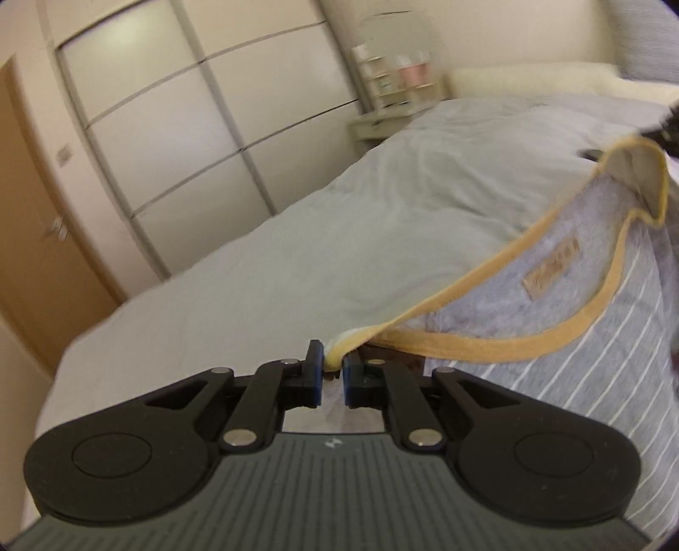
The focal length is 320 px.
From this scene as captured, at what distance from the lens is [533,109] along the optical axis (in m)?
0.647

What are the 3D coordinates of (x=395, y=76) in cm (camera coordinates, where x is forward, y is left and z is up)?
(171.8, -38.5, 128.2)

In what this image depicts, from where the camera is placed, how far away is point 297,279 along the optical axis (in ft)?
1.903

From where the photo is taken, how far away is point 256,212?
77.05 inches

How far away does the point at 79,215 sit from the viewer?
148.9 centimetres

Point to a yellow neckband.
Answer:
(488, 346)

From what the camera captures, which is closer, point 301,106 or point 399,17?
point 399,17

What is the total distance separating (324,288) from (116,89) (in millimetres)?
2004

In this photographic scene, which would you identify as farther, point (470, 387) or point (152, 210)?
point (152, 210)

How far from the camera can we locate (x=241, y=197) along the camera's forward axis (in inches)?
74.67

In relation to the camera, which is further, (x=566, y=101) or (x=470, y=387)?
(x=566, y=101)

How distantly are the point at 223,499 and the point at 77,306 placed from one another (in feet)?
7.705

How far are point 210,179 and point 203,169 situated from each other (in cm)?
8.7

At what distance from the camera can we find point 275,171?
1.891 m

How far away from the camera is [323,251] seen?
63.4cm

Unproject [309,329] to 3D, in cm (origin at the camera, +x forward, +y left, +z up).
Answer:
(45.4, 3.7, -7.6)

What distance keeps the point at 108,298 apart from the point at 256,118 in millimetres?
1526

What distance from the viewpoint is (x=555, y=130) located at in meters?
0.517
